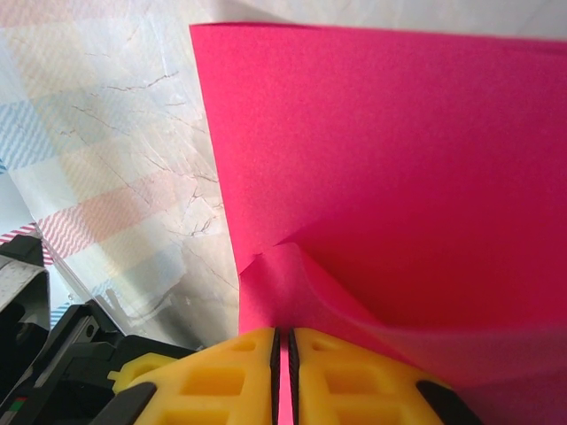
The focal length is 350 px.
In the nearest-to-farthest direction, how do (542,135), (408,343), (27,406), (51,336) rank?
(542,135)
(408,343)
(27,406)
(51,336)

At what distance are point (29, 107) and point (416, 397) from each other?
0.235 m

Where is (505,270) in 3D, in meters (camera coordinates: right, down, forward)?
(0.029, 0.007, 0.045)

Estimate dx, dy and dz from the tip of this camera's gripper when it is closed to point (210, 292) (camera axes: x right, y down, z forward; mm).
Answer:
(-27, -6, 34)

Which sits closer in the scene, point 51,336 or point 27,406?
point 27,406

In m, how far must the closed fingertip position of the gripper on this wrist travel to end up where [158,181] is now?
0.065

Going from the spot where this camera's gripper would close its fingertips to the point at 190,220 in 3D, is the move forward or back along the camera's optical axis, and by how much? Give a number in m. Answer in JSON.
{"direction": "forward", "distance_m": 0.018}

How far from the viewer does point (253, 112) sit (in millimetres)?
62

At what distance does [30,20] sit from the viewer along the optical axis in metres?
0.131

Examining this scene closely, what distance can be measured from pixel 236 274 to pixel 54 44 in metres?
0.106

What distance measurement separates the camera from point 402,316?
62 millimetres

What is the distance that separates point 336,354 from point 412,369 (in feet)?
0.049

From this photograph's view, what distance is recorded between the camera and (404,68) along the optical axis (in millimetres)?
42

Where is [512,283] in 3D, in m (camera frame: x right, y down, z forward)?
(0.030, 0.009, 0.045)

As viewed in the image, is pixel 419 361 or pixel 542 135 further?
pixel 419 361

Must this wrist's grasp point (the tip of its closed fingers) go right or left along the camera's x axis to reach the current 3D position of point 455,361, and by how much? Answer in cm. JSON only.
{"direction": "right", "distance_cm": 2.8}

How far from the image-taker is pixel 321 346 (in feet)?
0.252

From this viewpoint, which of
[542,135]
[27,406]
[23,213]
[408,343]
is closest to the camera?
[542,135]

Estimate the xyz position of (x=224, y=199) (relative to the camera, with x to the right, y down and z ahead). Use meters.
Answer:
(-0.014, -0.004, 0.087)

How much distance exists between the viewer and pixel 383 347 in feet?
0.226

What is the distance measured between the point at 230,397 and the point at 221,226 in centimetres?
4.8

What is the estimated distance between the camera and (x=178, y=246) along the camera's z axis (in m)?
0.128

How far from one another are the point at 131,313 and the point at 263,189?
9.53 inches

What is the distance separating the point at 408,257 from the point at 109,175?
13.4 centimetres

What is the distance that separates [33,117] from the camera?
0.200 metres

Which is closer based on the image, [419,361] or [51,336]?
[419,361]

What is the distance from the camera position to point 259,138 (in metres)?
0.065
